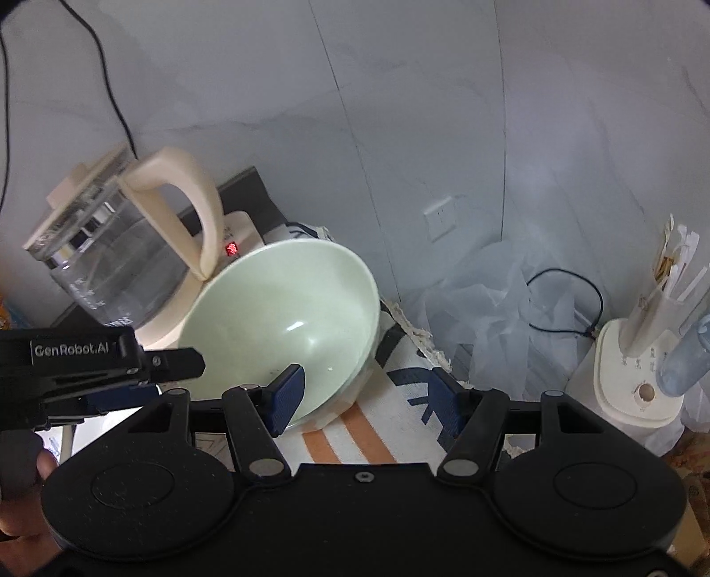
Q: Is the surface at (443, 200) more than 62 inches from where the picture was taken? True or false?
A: False
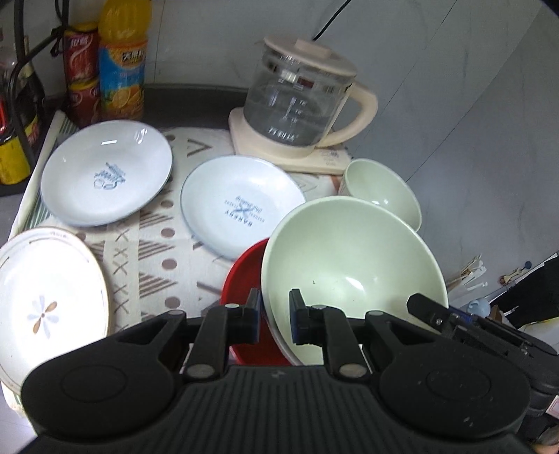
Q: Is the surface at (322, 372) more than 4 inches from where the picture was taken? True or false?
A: False
